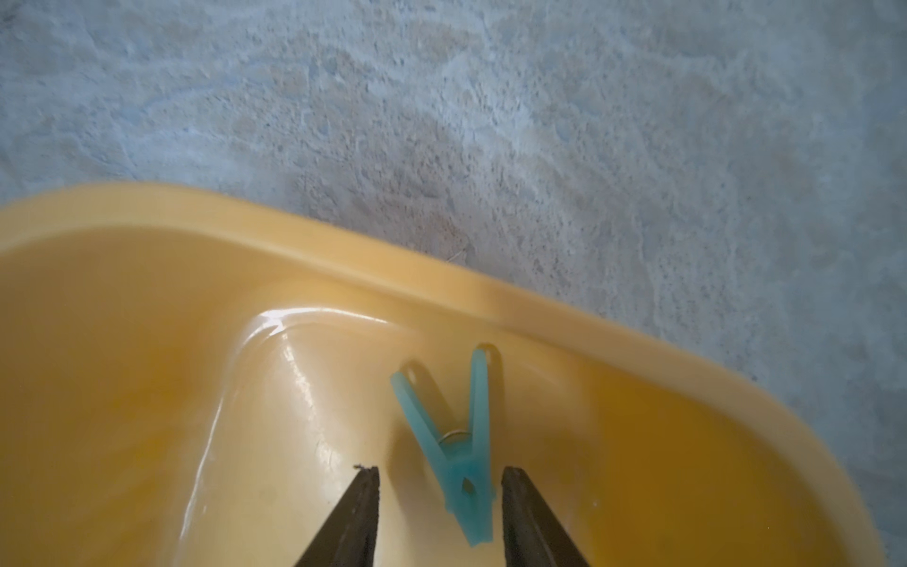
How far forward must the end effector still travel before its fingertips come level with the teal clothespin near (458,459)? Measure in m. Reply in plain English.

For the fingertips to be even with the teal clothespin near (458,459), the arm must advance 0.008m.

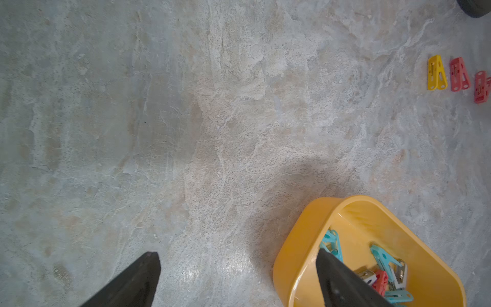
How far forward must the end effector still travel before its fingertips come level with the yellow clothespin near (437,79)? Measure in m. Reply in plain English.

For the fingertips to be even with the yellow clothespin near (437,79), the arm must advance 0.264m.

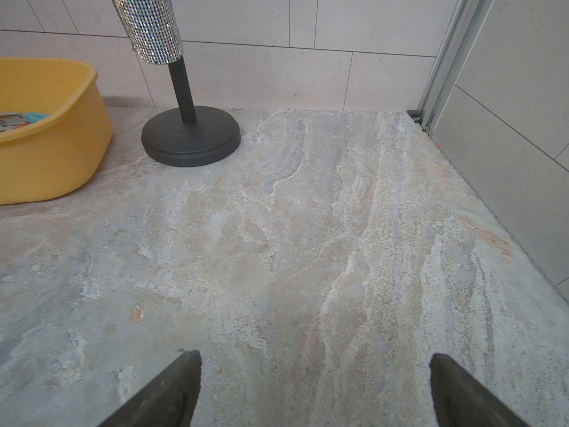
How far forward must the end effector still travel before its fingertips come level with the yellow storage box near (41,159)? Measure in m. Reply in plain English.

For the fingertips to be even with the yellow storage box near (41,159), the arm must advance 0.136m.

